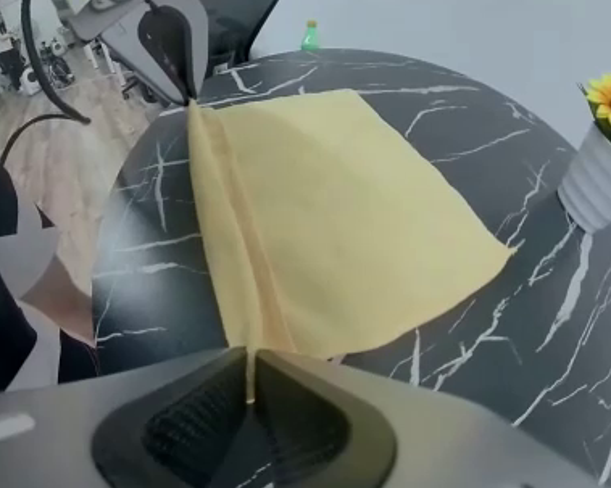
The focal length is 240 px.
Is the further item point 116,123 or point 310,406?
point 116,123

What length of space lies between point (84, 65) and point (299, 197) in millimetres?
5012

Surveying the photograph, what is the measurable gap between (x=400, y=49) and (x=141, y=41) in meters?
0.729

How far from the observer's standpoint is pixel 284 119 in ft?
0.798

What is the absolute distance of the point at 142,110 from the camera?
1520mm

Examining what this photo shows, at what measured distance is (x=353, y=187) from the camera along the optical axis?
0.196 m

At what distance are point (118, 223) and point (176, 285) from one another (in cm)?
7.9

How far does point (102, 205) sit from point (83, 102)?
6.162ft

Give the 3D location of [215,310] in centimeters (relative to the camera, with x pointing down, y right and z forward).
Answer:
(3.9, -5.1, 13.2)

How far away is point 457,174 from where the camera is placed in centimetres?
22.8

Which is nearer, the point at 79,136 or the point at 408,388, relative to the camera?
the point at 408,388

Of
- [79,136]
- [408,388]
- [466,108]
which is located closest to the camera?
[408,388]

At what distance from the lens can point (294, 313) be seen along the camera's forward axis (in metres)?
0.145

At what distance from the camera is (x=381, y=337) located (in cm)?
13.5

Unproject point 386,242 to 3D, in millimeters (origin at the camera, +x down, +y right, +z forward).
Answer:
(-1, 57, 171)

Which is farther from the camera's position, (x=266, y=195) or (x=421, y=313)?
(x=266, y=195)

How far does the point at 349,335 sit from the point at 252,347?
2.10 inches

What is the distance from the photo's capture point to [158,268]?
13.8 centimetres

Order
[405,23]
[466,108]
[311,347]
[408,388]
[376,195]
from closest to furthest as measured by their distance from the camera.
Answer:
1. [408,388]
2. [311,347]
3. [376,195]
4. [466,108]
5. [405,23]

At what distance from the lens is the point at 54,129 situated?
4.434 ft

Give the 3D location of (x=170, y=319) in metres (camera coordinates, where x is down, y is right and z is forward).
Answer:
(0.045, -0.076, 0.122)

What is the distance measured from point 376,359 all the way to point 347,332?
0.071 feet

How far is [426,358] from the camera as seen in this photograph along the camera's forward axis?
13.1 cm
